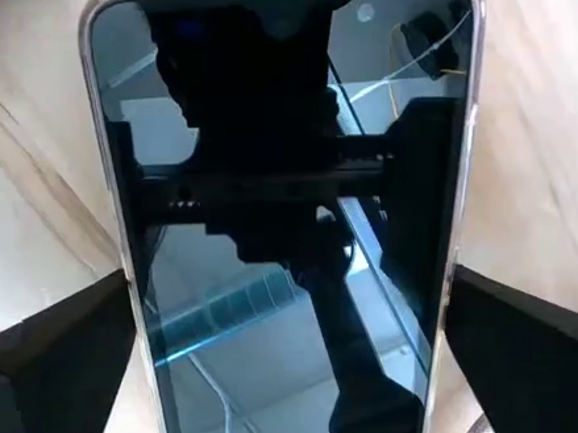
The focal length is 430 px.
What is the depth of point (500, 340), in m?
0.080
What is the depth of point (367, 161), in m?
0.084
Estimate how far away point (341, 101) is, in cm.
7.9
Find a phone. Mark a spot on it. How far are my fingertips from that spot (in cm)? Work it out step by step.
Where the fingertips would meet: at (285, 280), depth ~ 10.9 cm
Phone: at (282, 84), depth ~ 7.8 cm
Ahead = object depth - fingertip depth = 7.8 - 10.9 = -3.1 cm
Right of the fingertips ~ -0.4 cm
Down from the fingertips ~ -4.1 cm
Straight-line distance = sqrt(ahead**2 + right**2 + down**2) = sqrt((-3.1)**2 + (-0.4)**2 + (-4.1)**2) = 5.2 cm
